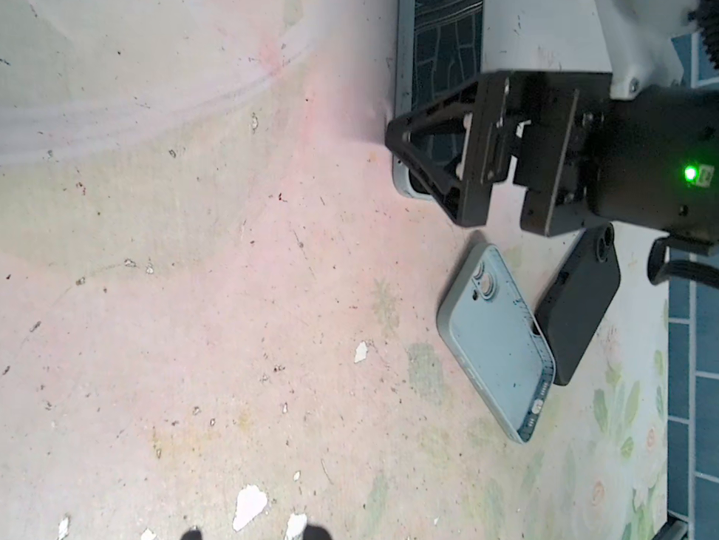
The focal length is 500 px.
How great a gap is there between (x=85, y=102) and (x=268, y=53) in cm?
9.7

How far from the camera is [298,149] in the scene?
25.6 cm

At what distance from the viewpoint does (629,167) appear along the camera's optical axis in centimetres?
21.9

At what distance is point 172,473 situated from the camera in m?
0.208

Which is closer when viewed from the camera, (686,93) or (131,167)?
(131,167)

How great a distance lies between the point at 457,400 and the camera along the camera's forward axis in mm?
371

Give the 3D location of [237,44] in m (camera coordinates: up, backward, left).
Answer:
(0.099, -0.226, 0.059)

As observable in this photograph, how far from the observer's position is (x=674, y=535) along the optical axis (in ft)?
2.488

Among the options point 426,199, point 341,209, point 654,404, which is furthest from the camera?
point 654,404

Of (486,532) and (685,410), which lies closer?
(486,532)

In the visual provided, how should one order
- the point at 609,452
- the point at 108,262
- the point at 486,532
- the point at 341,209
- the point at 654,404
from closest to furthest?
1. the point at 108,262
2. the point at 341,209
3. the point at 486,532
4. the point at 609,452
5. the point at 654,404

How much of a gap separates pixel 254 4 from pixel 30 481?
21.6 cm

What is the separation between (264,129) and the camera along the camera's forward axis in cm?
23.9

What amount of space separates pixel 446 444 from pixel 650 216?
0.202 metres

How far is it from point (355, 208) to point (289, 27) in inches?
3.82

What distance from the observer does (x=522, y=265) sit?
1.422ft

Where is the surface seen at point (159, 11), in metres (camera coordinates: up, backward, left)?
(0.102, -0.196, 0.086)

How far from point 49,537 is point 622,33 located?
0.293m

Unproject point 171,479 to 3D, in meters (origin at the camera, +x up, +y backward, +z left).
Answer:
(-0.086, -0.207, 0.084)

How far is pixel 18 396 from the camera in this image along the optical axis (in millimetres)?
159

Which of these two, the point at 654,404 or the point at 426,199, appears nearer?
the point at 426,199

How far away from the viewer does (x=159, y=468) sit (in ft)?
0.666

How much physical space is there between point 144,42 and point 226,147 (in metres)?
0.055
